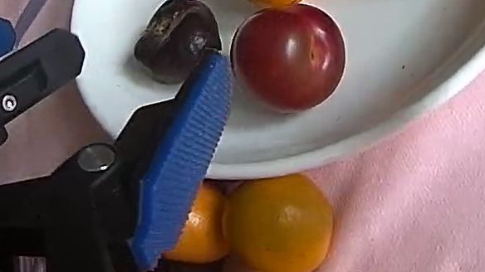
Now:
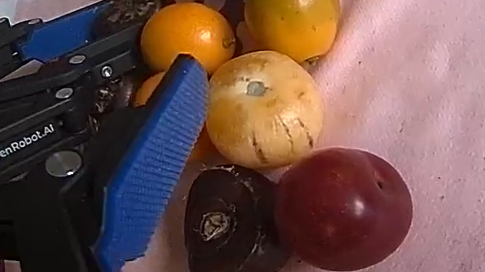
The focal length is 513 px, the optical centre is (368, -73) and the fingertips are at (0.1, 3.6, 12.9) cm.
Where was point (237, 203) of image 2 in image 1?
out of view
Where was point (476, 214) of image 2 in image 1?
out of view
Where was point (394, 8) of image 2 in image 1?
[395, 214]
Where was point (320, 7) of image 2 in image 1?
[308, 227]
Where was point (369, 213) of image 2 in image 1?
out of view
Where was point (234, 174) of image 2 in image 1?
out of view
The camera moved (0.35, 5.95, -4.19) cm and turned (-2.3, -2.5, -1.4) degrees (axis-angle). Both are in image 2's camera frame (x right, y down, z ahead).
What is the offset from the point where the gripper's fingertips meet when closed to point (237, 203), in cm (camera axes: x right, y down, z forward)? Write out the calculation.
In image 1: out of view, so can't triangulate
Estimated depth ≈ 14.3 cm
Right of the camera ≈ -4.2 cm
Down from the camera ≈ 8.8 cm
From the fingertips = (right, down, depth) - fingertips = (-4.2, 8.8, 14.3) - (0.1, 3.6, 12.9) = (-4.3, 5.2, 1.4) cm
Between the fingers? no
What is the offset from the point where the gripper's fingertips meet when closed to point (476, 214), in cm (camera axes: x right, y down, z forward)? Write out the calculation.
In image 1: out of view, so can't triangulate
Estimated depth ≈ 13.4 cm
Right of the camera ≈ 3.2 cm
Down from the camera ≈ 8.6 cm
From the fingertips = (right, down, depth) - fingertips = (3.2, 8.6, 13.4) - (0.1, 3.6, 12.9) = (3.1, 5.0, 0.5) cm
Between the fingers? no
